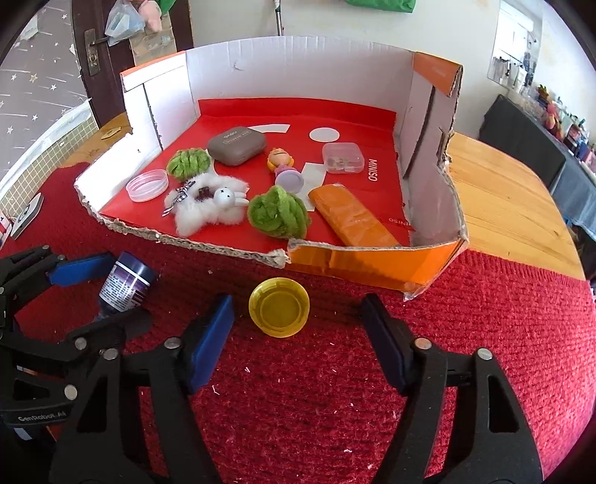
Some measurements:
How far is point <408, 372> from where the picture was taken (cm)? No need to be exact. Reply in plain English.
Answer: It's about 6 centimeters away.
Is point <292, 89> less than 10 centimeters away from where the picture was taken? Yes or no?
Answer: No
How far are point <462, 246> and point <235, 128> from each other (cm)? No need to be exact. Reply in plain English.
Answer: Roughly 20 centimeters.
If you measured straight from point <292, 89> to point <268, 150> with a ruler, what would you get (cm)? No need to be exact. Reply in plain English.
Answer: ~8 centimeters
which of point <235, 128> and point <462, 246> does the camera see from farther away
Reply in plain English.
Answer: I think point <235, 128>.
